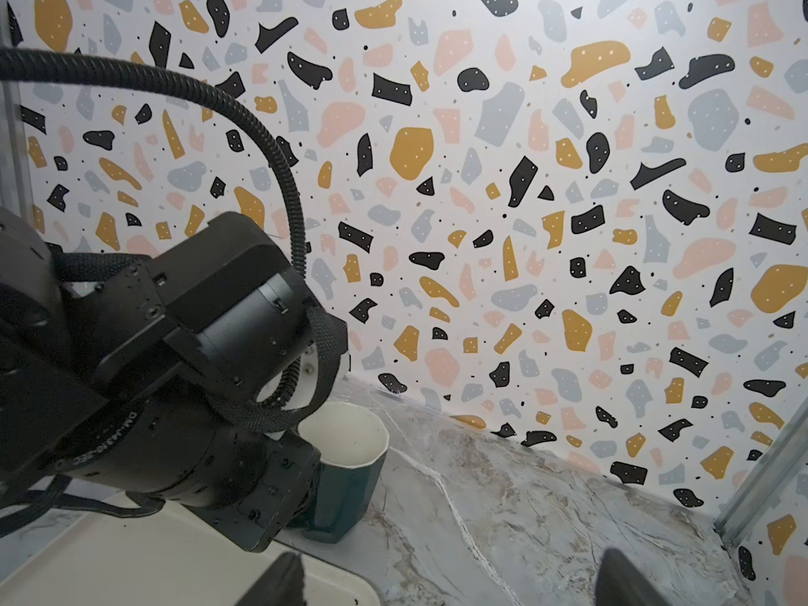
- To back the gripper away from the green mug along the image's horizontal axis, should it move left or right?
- Right
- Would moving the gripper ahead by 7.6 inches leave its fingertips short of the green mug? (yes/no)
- Yes
